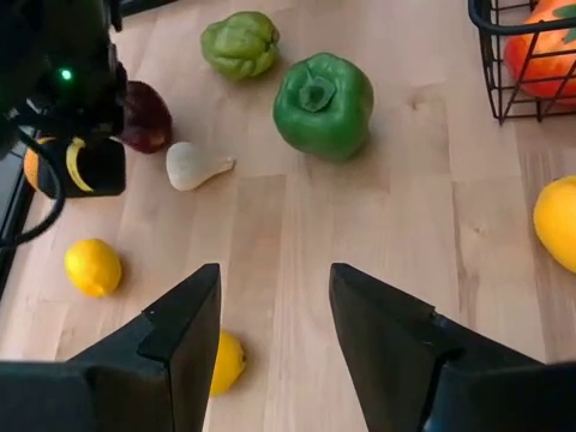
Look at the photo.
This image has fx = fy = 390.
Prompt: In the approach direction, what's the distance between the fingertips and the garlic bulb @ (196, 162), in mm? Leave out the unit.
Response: 279

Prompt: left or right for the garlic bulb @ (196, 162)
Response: left

